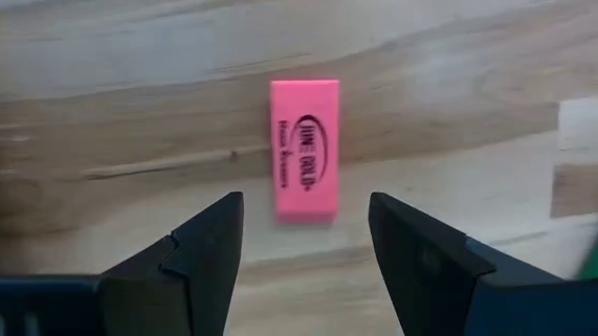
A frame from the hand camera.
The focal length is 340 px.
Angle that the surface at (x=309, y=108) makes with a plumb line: 88°
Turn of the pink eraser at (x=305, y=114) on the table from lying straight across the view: 88°
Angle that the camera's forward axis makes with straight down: 19°
